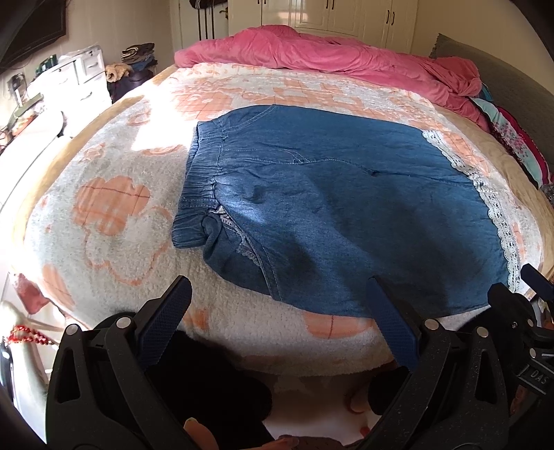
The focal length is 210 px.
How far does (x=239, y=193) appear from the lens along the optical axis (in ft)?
0.64

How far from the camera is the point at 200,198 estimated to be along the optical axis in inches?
7.35

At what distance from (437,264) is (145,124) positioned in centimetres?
52.0

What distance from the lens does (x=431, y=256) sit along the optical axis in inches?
7.02

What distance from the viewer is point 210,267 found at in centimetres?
16.2

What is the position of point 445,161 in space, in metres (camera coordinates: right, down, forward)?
(0.333, -0.118, 0.312)

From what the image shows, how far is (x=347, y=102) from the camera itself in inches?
17.56

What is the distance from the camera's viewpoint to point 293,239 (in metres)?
0.17

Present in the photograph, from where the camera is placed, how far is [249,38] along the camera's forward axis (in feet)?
1.94

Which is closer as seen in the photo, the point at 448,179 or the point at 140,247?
the point at 140,247

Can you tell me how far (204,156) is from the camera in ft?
0.77

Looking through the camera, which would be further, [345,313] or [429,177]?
[429,177]

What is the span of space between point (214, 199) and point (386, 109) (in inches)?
19.90

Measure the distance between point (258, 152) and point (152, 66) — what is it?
2.25 metres

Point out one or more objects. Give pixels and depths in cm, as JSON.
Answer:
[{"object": "pink duvet", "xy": [311, 51], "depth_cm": 64.4}]

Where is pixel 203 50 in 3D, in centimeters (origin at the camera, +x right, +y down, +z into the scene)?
(-31.0, -71.8, 64.4)

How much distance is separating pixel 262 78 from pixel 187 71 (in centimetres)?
28.3

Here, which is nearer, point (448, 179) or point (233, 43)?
point (448, 179)
